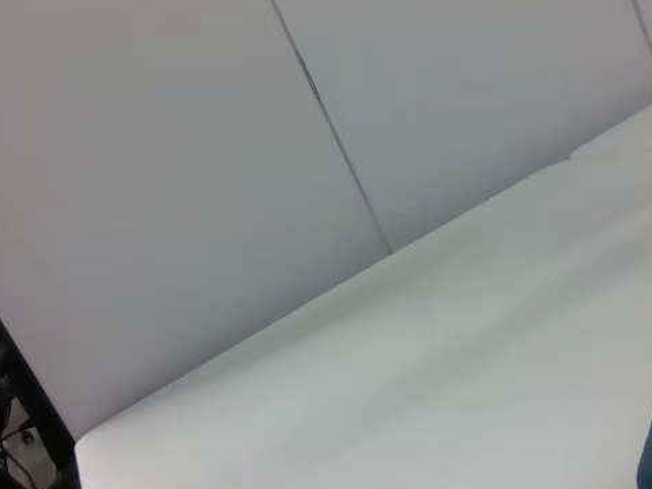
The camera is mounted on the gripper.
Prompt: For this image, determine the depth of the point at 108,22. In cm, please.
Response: 84.4 centimeters

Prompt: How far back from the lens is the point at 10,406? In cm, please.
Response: 156.4 centimeters

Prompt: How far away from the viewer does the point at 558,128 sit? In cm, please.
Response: 99.9 centimeters

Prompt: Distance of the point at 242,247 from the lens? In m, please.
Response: 0.892 meters

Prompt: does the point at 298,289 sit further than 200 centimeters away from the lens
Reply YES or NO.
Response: NO

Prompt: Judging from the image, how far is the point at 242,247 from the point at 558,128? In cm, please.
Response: 41.0 centimeters

